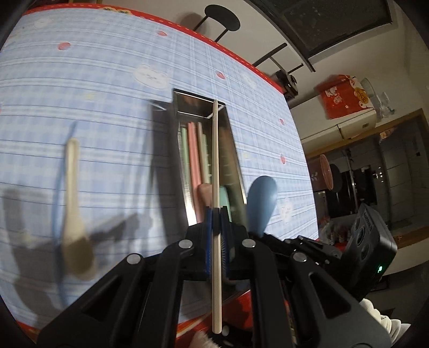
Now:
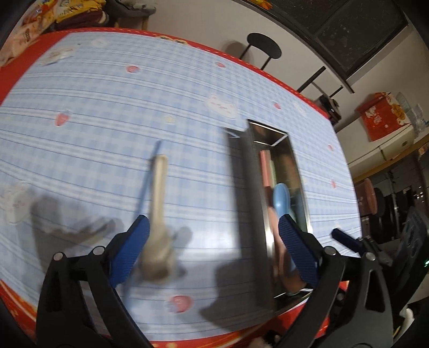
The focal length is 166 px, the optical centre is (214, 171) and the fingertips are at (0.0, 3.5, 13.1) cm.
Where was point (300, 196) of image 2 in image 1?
[237, 174]
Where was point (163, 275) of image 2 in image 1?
[82, 270]
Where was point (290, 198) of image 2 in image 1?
[225, 177]
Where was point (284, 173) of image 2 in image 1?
[221, 148]
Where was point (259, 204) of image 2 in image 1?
[181, 185]
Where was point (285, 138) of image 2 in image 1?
[222, 109]
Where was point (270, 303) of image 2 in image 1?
[206, 294]
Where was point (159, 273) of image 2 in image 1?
[76, 268]
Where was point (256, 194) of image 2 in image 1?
[177, 174]
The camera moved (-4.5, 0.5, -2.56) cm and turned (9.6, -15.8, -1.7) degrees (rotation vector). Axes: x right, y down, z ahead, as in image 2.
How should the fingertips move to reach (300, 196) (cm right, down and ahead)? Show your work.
In image 1: (237, 174)
Lens distortion: too large to triangulate
Depth ≈ 23.6 cm
Right of the camera ≈ 13.7 cm
Down from the camera ≈ 4.0 cm
Offset = (right, down, depth) - fingertips = (13.7, 4.0, 23.6) - (0.0, 3.5, 13.1) = (13.7, 0.5, 10.5) cm
Is that point where the fingertips would close? no
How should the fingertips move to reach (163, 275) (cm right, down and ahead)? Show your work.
In image 1: (82, 270)
Lens distortion: too large to triangulate
Depth ≈ 13.9 cm
Right of the camera ≈ -5.2 cm
Down from the camera ≈ 10.6 cm
Offset = (right, down, depth) - fingertips = (-5.2, 10.6, 13.9) - (0.0, 3.5, 13.1) = (-5.2, 7.1, 0.8) cm
Is that point where the fingertips would close? no
